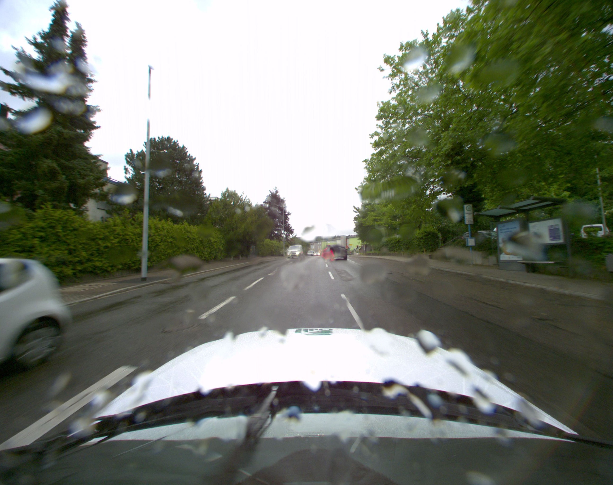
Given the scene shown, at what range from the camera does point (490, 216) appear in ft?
37.5

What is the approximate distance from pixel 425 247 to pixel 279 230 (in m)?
36.0

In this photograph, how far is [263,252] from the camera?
38.5 meters

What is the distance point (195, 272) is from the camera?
13.8 meters

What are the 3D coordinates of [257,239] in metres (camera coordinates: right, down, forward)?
(-7.36, -0.27, 31.73)

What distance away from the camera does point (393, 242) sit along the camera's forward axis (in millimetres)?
27607

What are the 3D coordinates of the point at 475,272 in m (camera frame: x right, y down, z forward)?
(7.64, 1.44, 10.61)

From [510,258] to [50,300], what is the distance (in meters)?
14.8

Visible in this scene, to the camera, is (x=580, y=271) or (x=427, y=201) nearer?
(x=580, y=271)

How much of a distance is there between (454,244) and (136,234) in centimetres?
1998

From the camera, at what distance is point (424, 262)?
16.5 meters

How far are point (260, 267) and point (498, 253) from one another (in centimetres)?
1457

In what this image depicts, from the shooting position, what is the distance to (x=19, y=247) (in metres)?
7.60

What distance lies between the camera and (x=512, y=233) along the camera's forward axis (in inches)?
411

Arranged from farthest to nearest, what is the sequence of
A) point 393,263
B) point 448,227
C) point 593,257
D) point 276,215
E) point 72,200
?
1. point 276,215
2. point 448,227
3. point 393,263
4. point 72,200
5. point 593,257

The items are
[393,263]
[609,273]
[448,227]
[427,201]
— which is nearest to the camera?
[609,273]

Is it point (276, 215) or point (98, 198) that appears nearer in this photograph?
point (98, 198)

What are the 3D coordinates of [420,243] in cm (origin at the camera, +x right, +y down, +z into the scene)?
(1011, 23, 2104)

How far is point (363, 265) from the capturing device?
17.3 metres

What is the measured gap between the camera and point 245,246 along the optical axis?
1234 inches

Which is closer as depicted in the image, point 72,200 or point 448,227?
point 72,200

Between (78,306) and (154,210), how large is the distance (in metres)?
19.6

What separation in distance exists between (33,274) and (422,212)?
845 inches
